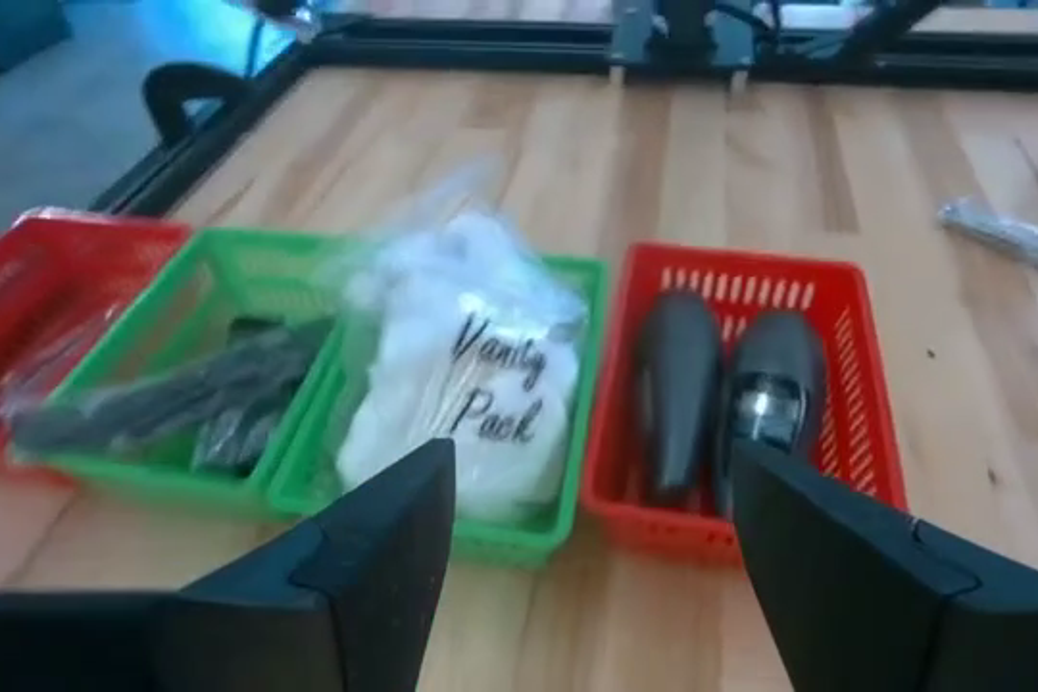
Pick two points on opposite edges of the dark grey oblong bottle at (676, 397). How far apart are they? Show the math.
Actual size: about 3.4 cm
Edge pixels: (637, 396), (713, 399)
Size in pixels = sqrt((713 - 637)^2 + (399 - 396)^2) = 76 px
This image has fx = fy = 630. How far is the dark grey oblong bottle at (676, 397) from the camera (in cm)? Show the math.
Depth = focal length * actual size / size in pixels = 630 * 3.4 / 76 = 28.2 cm
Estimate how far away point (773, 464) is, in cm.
9.3
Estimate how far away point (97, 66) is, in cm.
284.1
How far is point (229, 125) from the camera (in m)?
0.527
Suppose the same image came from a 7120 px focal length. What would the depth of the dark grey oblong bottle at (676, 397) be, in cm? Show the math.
Depth = focal length * actual size / size in pixels = 7120 * 3.4 / 76 = 318.5 cm
